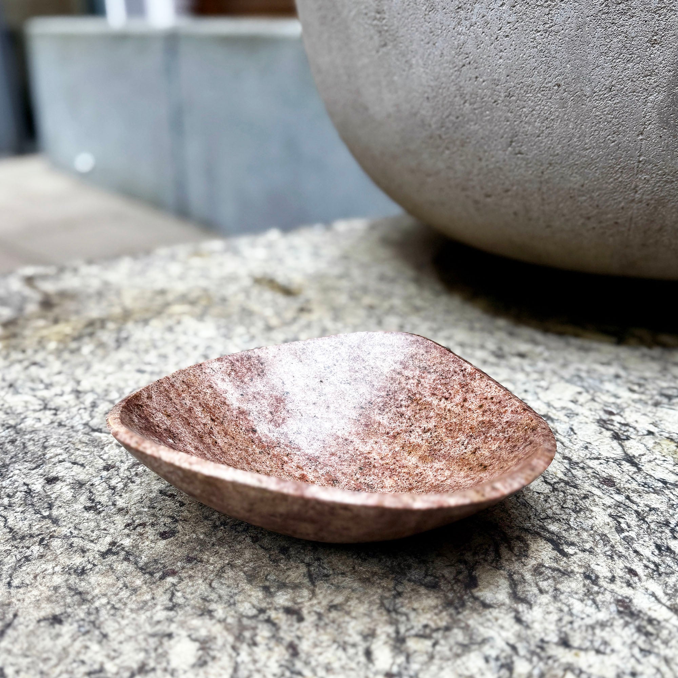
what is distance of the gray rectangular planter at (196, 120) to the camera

6.9 feet

